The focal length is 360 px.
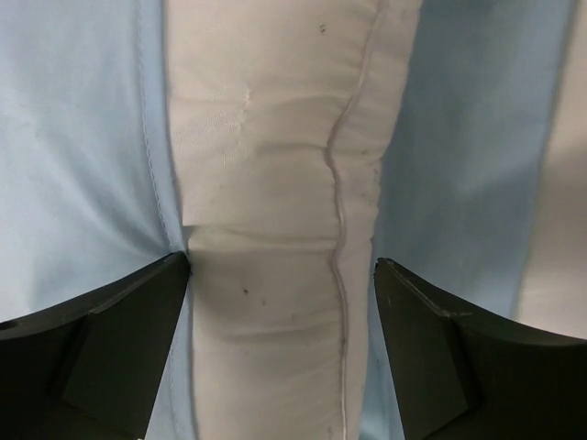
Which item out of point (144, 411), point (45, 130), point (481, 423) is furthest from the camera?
point (45, 130)

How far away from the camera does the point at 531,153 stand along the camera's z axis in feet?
0.588

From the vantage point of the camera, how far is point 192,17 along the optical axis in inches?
5.13

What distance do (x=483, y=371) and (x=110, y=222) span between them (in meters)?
0.146

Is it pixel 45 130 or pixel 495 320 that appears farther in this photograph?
pixel 45 130

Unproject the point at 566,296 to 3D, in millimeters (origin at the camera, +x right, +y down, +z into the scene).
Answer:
(137, 37, 178)

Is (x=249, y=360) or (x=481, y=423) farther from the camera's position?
(x=249, y=360)

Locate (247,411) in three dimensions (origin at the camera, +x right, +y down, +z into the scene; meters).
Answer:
(-0.021, 0.084, 0.160)

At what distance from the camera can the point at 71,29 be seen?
0.481ft

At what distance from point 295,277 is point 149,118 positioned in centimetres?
8.7

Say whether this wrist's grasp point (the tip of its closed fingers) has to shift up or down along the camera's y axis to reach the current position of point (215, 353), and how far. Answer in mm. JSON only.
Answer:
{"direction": "down", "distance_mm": 40}

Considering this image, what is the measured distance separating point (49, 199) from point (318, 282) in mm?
125

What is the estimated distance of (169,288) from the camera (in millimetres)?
129

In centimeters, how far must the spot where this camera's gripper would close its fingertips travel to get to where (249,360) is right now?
4.5

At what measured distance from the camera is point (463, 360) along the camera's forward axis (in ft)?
0.234

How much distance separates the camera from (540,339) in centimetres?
6.4

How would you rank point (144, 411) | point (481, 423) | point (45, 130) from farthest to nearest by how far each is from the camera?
point (45, 130), point (144, 411), point (481, 423)

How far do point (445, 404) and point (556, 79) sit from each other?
0.551 feet

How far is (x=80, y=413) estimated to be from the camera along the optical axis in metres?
0.077

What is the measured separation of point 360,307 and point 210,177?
0.096 meters

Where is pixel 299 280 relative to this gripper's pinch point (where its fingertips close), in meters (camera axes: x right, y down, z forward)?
(0.009, 0.007, 0.002)

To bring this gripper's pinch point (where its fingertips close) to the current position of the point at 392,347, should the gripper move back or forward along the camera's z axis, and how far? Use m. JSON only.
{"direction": "back", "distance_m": 0.027}

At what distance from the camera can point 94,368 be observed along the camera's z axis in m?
0.081

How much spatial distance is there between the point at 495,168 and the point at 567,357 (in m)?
0.169

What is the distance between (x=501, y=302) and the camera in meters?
0.198

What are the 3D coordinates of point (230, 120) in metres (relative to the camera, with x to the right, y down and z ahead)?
(-0.023, -0.038, 0.132)

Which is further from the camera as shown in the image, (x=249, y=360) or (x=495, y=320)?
(x=249, y=360)
